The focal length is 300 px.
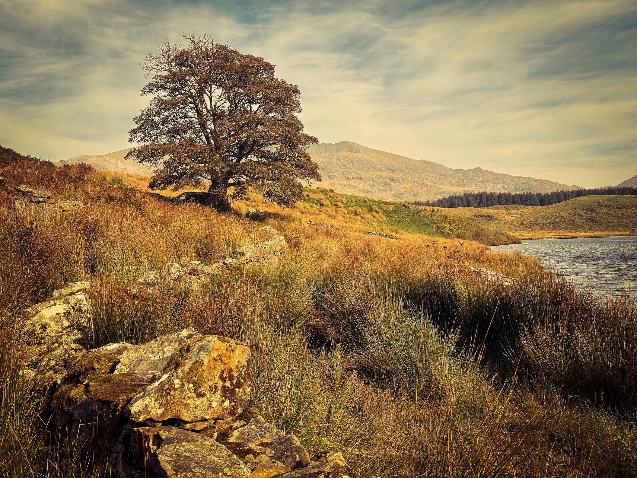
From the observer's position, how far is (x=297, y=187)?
599 inches

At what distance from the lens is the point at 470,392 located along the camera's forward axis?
291 cm

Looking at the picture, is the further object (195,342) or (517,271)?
(517,271)

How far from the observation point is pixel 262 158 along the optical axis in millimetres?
15969

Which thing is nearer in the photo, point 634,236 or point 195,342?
point 195,342

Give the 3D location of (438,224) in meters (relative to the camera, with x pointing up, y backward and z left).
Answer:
(1.59, -33.16, -13.13)

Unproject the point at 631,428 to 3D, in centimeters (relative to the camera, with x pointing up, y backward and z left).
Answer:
(-175, -279, -288)

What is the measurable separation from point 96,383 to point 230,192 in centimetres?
2424

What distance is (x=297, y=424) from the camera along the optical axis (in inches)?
94.0

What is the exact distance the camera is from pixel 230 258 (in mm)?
6391

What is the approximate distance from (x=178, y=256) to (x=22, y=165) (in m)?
8.44

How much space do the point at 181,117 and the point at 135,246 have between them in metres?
12.5

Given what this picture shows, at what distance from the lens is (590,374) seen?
3416 millimetres

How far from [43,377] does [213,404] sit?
1354mm

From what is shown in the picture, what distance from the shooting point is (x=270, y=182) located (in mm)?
14633

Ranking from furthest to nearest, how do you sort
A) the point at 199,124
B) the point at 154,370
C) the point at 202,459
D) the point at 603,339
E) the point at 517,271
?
the point at 199,124 → the point at 517,271 → the point at 603,339 → the point at 154,370 → the point at 202,459

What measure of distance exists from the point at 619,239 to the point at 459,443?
121 ft

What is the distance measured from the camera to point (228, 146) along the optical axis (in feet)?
48.2

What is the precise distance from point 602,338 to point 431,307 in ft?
8.17

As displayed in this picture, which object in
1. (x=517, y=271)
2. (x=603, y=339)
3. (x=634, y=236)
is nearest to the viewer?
(x=603, y=339)

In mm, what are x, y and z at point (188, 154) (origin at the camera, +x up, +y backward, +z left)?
(3772, -13539, 5794)

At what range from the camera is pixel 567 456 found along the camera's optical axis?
7.52 feet

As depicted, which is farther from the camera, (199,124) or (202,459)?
(199,124)
